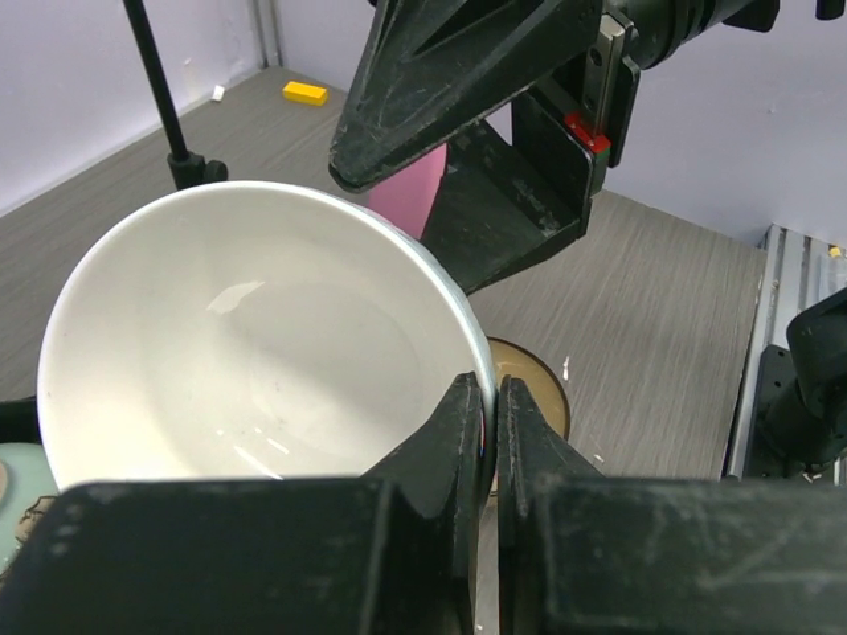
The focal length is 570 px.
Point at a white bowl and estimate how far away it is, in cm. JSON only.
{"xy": [264, 336], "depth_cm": 16.8}
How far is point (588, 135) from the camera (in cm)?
20.4
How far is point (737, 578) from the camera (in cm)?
3.1
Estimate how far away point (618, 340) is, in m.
0.550
